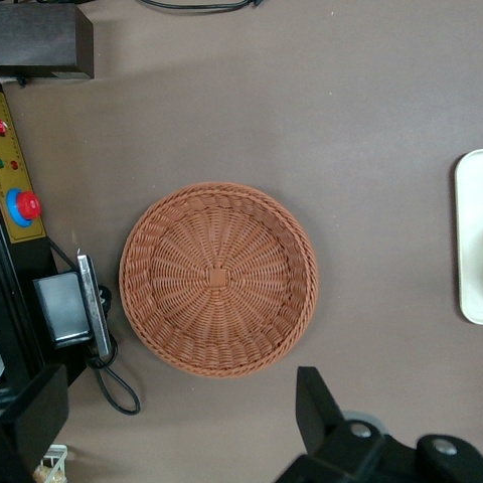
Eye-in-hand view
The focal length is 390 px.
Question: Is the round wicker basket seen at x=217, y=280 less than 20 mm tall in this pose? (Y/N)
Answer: N

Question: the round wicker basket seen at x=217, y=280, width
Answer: 288 mm

